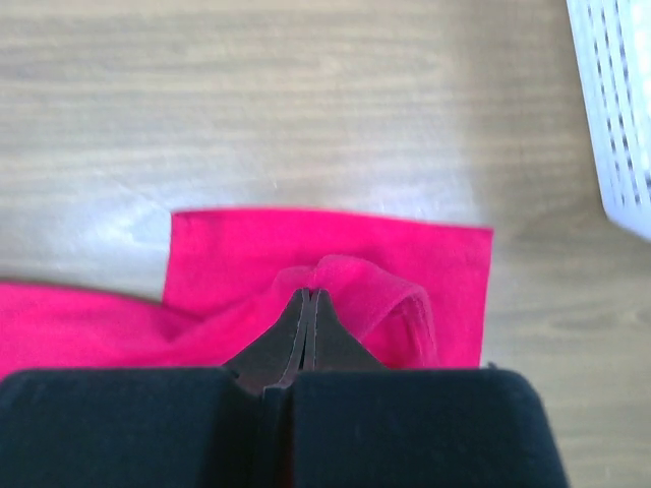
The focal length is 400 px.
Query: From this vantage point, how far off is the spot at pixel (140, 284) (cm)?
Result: Somewhere near 24.6 centimeters.
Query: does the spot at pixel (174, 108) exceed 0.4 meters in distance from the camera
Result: no
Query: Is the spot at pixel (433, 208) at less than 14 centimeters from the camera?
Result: no
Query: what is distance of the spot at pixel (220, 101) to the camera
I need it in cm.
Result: 24.0 centimeters from the camera.
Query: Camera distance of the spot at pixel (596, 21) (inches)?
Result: The camera is 8.4 inches from the spot at pixel (596, 21).
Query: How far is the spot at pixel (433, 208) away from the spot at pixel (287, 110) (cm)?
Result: About 10.9 centimeters, straight-line.
